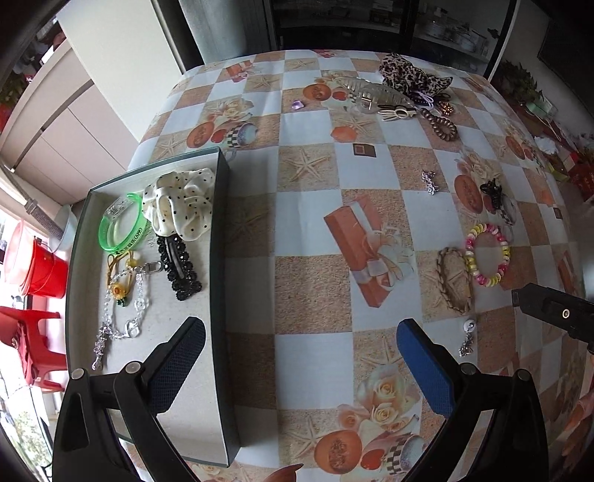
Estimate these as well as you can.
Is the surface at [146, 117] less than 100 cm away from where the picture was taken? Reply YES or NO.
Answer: YES.
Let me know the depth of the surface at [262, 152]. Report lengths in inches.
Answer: 9
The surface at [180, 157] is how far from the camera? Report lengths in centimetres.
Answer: 20
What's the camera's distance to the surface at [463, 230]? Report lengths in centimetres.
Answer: 19
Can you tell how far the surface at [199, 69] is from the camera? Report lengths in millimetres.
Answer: 341
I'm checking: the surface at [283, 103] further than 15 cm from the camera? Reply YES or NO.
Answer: YES.
